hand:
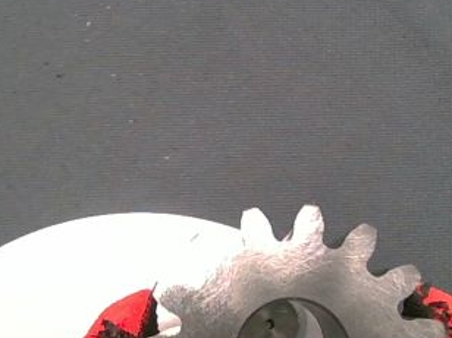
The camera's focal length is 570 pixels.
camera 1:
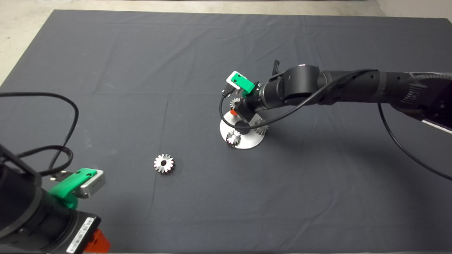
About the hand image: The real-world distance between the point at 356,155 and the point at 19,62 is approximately 8.8 centimetres.
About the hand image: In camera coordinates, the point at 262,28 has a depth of 14.5 centimetres.
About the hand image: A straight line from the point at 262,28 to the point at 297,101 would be 2.1 centimetres long.
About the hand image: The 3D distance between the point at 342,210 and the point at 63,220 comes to 6.8 centimetres.
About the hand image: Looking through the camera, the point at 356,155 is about 14.2 centimetres away.
